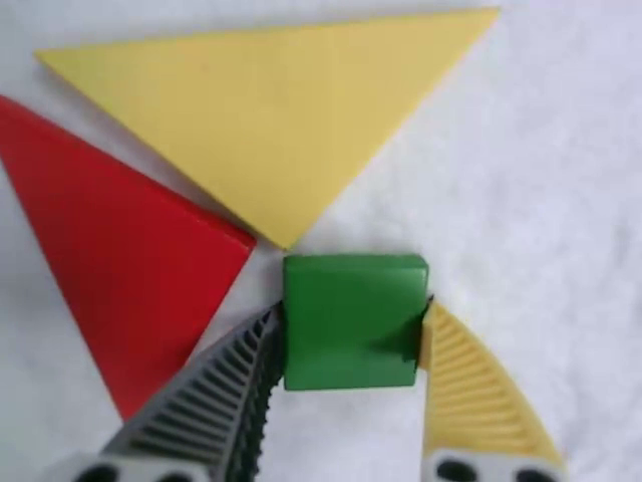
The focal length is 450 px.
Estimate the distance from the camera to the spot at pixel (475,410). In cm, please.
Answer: 9
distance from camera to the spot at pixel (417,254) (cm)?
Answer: 12
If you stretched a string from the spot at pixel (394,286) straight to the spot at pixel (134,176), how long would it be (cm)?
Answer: 7
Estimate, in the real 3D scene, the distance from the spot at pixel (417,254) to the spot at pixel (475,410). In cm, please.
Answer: 4
